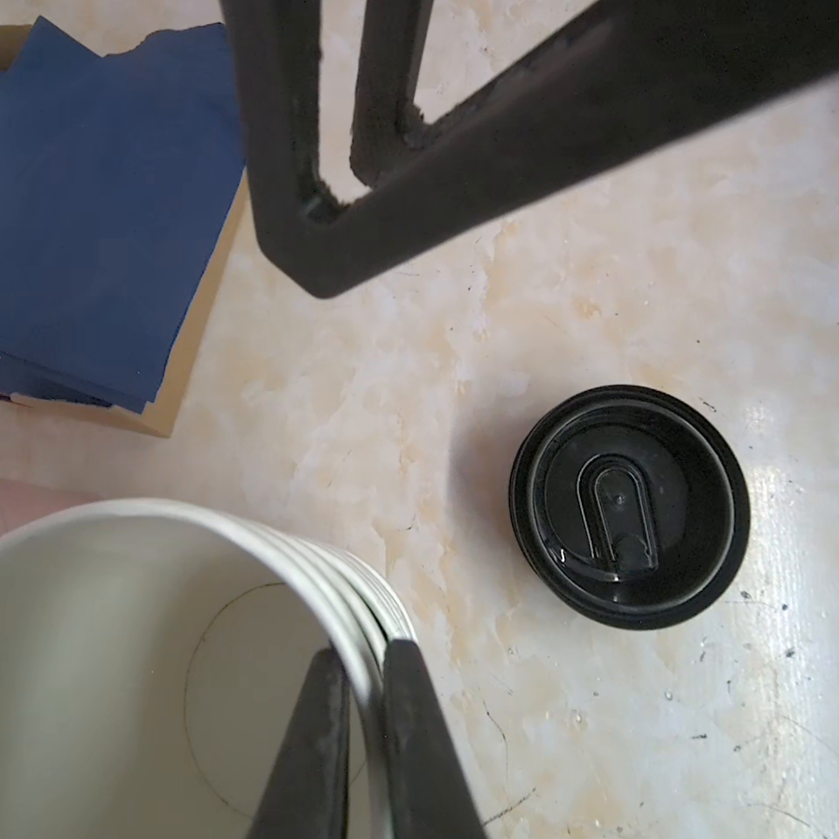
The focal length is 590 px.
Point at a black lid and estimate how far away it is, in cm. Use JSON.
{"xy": [627, 491], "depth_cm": 25.7}
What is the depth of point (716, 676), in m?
0.257
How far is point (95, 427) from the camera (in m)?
0.339
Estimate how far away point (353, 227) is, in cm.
8.4
